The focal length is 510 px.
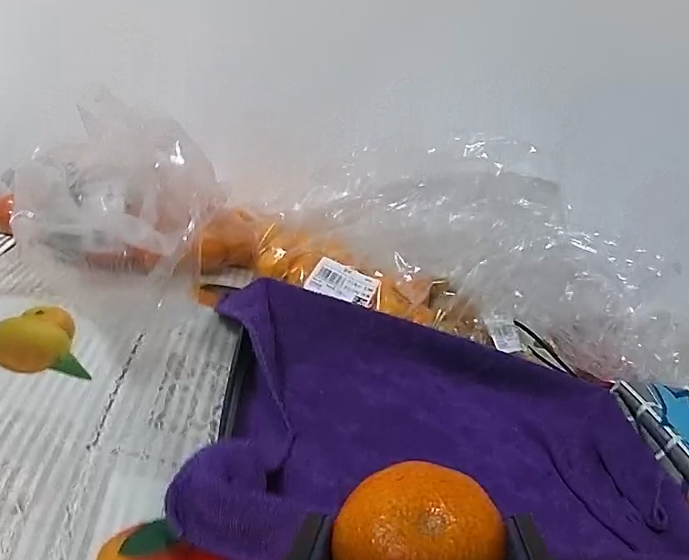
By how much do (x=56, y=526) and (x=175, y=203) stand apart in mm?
191

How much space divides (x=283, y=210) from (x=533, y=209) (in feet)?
0.850

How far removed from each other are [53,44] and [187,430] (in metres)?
0.437

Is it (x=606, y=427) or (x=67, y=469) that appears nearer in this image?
(x=67, y=469)

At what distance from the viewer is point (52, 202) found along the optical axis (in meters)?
0.247

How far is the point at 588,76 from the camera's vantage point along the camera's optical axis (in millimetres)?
485

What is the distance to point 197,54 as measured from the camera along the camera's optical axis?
0.456m

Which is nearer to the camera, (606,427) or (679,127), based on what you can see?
(606,427)

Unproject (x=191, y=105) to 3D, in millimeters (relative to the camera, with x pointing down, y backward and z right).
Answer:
(-178, -475, -153)

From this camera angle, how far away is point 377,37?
0.464 metres

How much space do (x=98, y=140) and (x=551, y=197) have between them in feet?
1.466

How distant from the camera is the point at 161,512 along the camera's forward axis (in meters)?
0.207

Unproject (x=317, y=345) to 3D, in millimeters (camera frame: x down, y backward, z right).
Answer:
(46, -364, -19)

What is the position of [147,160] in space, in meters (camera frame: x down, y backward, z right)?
(-0.076, -0.289, -0.118)

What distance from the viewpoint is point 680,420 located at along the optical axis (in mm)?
413

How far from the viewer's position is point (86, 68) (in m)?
0.448

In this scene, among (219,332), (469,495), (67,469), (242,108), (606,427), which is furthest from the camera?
(242,108)

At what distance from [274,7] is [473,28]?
7.59 inches

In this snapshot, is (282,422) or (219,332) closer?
(282,422)

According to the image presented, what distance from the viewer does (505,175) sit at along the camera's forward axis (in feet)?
1.708

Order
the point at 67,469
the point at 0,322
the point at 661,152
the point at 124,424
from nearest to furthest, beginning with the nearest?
1. the point at 67,469
2. the point at 124,424
3. the point at 0,322
4. the point at 661,152

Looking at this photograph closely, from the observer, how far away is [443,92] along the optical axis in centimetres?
48.8

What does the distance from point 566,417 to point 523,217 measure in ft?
0.726
